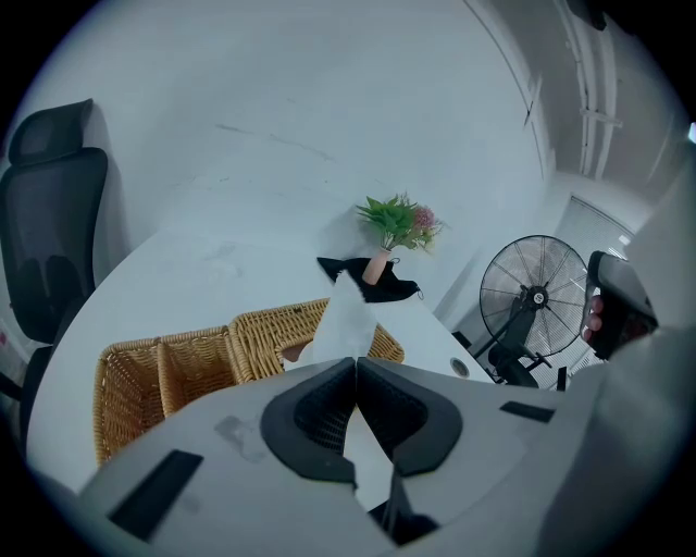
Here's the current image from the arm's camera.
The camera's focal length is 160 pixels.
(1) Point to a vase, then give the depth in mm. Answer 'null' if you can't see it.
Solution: (378, 264), 529 millimeters
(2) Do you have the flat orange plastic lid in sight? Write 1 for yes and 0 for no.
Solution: 0
